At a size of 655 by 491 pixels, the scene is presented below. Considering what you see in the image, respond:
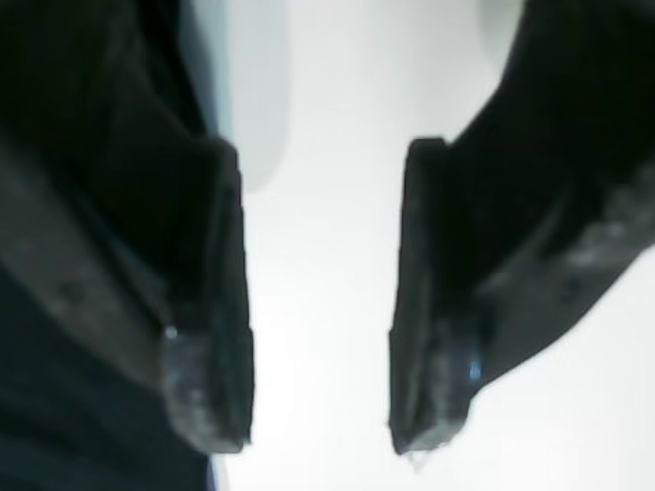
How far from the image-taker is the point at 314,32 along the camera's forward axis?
0.615 ft

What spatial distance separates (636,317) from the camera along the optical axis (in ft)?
0.55

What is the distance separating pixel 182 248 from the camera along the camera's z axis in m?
0.08

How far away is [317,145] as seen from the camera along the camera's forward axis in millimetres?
193

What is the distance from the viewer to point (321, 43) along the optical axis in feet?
0.61

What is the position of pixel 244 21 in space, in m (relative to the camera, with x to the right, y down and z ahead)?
(-0.022, -0.058, 0.195)

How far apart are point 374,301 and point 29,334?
0.14 metres

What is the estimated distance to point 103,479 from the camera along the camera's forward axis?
0.25 meters

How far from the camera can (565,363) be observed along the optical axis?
176mm

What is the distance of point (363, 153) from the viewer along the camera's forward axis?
7.39 inches

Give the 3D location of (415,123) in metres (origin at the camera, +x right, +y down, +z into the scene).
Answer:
(0.022, -0.030, 0.181)

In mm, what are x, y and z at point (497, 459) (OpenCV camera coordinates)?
(46, 59, 188)

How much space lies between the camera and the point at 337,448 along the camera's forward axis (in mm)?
209
